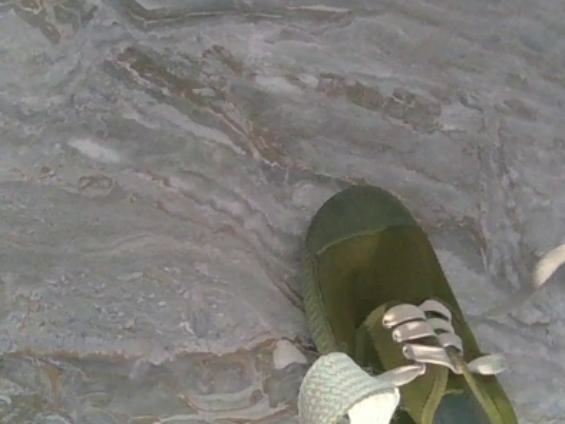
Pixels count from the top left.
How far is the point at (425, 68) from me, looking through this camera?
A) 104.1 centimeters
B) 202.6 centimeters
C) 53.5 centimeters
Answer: C)
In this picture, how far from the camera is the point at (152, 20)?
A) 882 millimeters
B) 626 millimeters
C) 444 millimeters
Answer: C)
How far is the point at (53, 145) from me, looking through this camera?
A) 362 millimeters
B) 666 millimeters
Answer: A)
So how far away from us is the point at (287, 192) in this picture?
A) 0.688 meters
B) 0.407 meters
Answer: B)
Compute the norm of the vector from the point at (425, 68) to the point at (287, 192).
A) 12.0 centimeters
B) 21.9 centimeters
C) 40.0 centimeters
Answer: B)
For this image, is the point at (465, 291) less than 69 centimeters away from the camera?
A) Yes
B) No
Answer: A)
